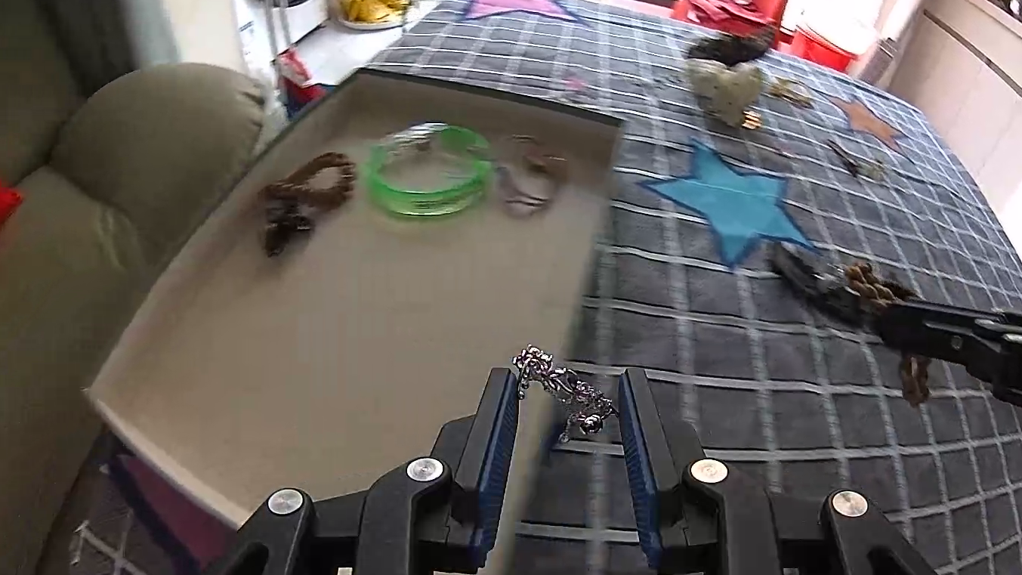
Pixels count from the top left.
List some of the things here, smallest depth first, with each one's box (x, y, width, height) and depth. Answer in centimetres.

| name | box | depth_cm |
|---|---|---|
| green bracelet | [366, 122, 126, 94] | 29.5 |
| white vase | [684, 58, 79, 70] | 37.4 |

